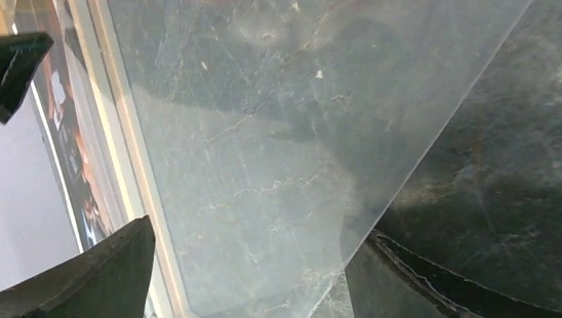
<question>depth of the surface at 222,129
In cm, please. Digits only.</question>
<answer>21.2</answer>
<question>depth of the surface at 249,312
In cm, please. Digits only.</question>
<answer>23.6</answer>
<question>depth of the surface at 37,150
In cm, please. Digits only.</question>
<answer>79.2</answer>
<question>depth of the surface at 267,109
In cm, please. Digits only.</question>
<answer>17.7</answer>
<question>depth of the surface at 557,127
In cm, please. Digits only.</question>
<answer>9.5</answer>
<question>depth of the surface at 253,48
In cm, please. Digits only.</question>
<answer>17.4</answer>
